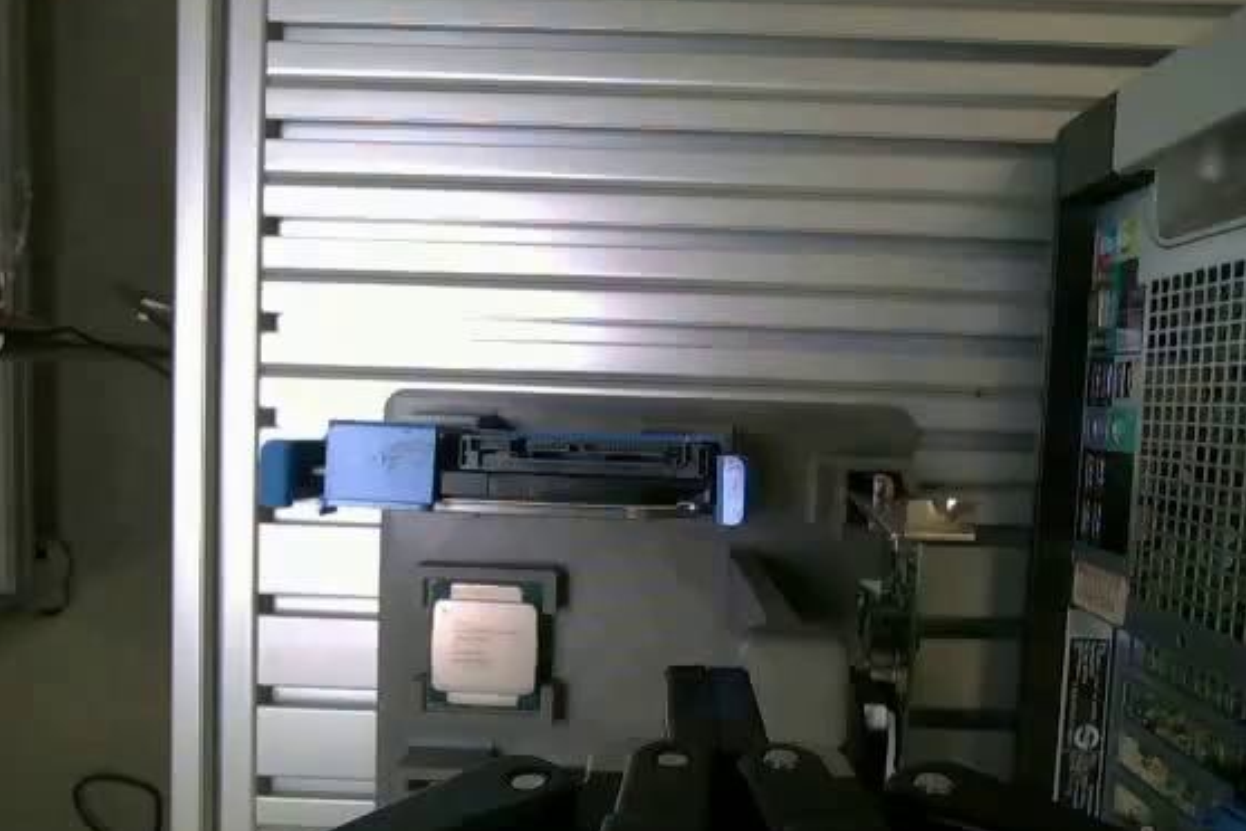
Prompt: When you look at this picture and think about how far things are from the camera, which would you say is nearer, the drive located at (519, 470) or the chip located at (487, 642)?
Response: the drive

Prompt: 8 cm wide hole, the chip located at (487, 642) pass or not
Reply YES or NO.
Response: YES

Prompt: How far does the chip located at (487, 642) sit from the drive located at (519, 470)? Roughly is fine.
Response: 16 cm

